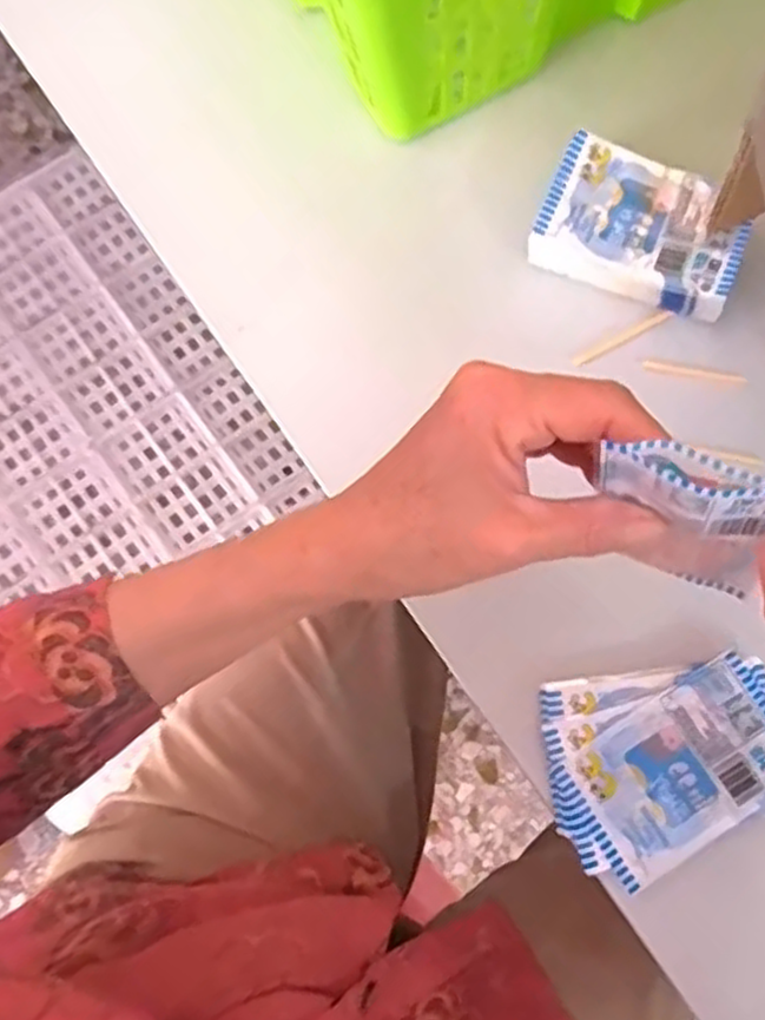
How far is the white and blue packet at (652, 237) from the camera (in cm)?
44.2
